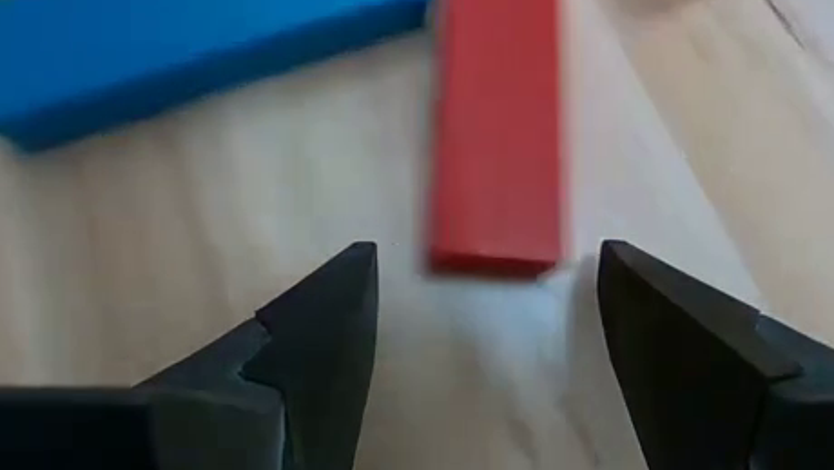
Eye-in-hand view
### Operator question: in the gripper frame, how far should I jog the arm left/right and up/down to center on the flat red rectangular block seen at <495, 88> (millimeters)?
To line the gripper up with the flat red rectangular block seen at <495, 88> in its own frame, it should move 2 millimeters to the right and 31 millimeters up.

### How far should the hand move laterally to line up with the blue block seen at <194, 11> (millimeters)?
57 millimeters to the left.

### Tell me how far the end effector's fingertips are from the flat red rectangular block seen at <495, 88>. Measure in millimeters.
About 35 millimeters from the flat red rectangular block seen at <495, 88>.

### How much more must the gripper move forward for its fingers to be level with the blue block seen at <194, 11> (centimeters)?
2.5 centimeters ahead.

